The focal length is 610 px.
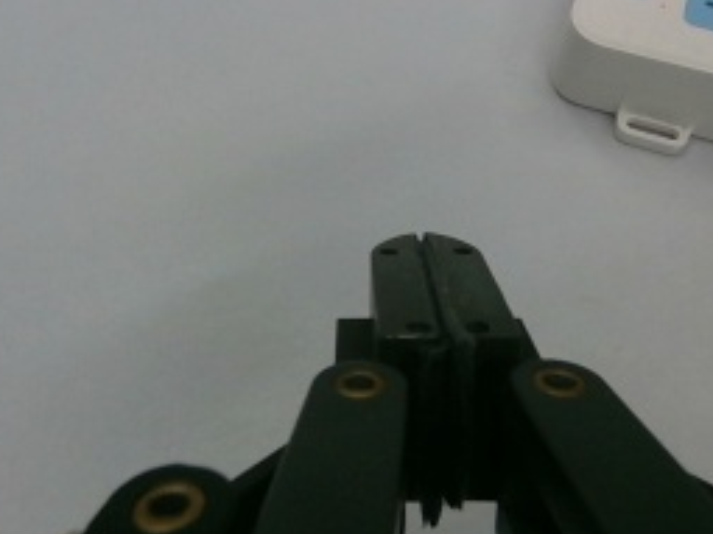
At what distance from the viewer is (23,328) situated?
0.579ft

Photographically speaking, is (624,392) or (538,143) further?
(538,143)

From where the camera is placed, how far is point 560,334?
16.7 centimetres

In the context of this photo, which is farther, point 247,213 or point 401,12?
point 401,12

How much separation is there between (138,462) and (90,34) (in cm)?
15.8

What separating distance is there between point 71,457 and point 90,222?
0.232 ft

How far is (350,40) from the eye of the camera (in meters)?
0.21

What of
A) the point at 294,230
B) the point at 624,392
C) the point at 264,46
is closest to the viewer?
the point at 624,392

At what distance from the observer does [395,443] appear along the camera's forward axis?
6.3 centimetres

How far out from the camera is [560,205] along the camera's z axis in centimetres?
18.3

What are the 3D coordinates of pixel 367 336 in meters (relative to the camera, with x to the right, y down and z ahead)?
(0.002, 0.010, 0.092)

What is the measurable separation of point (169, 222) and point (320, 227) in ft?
0.15

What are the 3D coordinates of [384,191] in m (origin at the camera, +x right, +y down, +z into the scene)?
(0.009, -0.024, 0.189)

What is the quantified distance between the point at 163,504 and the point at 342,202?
136mm

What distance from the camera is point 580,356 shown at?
164mm

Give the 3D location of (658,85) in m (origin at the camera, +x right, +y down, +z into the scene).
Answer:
(0.090, -0.054, 0.176)

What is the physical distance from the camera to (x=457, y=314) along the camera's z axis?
0.09m

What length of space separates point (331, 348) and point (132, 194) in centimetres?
8.3

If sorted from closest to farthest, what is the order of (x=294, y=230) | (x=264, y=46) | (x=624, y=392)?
(x=624, y=392), (x=294, y=230), (x=264, y=46)

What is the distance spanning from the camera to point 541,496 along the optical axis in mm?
66

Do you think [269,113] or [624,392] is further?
[269,113]

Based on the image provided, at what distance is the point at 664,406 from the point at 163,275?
14.4 cm

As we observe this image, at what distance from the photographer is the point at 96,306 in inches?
7.01
